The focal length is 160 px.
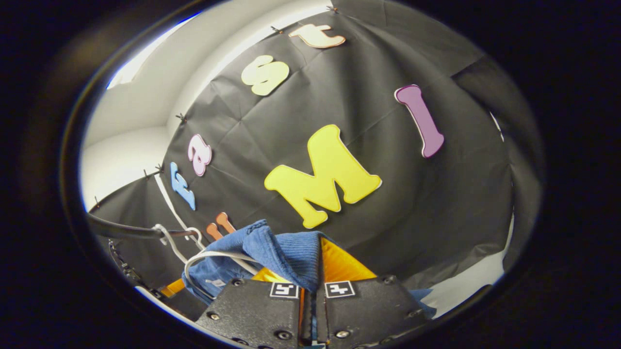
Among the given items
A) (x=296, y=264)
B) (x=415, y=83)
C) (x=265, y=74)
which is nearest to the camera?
(x=296, y=264)

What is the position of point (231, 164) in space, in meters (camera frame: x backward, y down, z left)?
(-0.597, -0.066, 0.346)

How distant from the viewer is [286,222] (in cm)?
58.7

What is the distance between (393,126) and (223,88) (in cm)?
77.4

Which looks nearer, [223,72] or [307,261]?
[307,261]

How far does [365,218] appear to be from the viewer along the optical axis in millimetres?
510

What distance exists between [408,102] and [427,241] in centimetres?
66.9

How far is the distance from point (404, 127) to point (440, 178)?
0.255 meters

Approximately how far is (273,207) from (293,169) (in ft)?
0.643

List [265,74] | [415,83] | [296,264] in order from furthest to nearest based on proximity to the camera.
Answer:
[265,74]
[415,83]
[296,264]

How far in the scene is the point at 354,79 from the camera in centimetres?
41.7

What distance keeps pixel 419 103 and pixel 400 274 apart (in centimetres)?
93.6

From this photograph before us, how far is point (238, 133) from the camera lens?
0.566 m

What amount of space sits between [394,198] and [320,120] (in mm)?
384

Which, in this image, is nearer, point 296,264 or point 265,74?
point 296,264

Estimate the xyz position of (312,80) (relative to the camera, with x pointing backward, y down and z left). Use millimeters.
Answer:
(-455, -401, 0)

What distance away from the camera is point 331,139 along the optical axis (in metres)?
0.472

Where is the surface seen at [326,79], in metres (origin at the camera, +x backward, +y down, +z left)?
(-0.439, -0.394, -0.051)

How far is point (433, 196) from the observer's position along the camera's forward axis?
45.2cm

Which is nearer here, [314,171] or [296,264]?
[296,264]

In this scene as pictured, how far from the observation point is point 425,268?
1.904 ft

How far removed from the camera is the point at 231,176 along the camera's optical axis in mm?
607

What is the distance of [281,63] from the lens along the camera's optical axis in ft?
1.539
